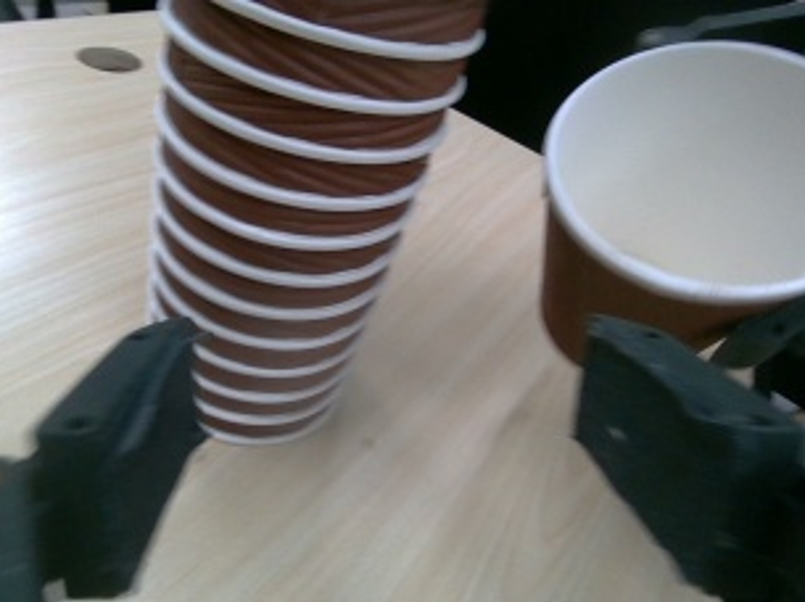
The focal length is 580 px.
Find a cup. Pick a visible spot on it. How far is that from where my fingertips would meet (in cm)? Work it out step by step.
Where the fingertips would meet: pixel (381, 355), depth ≈ 11.4 cm
Cup: pixel (719, 143), depth ≈ 18.9 cm
Ahead = object depth − fingertip depth = 18.9 − 11.4 = 7.5 cm
Right of the fingertips ≈ 11.9 cm
Down from the fingertips ≈ -6.5 cm
Straight-line distance = √(ahead² + right² + down²) = √(7.5² + 11.9² + (-6.5)²) = 15.5 cm
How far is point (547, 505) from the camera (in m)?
0.248
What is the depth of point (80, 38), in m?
0.473
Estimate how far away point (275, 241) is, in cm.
16.2
